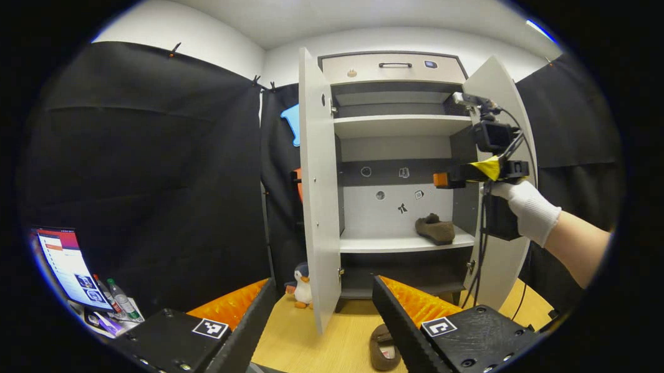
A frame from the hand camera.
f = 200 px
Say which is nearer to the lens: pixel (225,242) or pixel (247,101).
pixel (225,242)
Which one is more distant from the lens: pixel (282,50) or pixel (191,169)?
pixel (282,50)
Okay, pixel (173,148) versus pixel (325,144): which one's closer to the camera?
pixel (325,144)
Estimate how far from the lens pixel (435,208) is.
around 864 mm
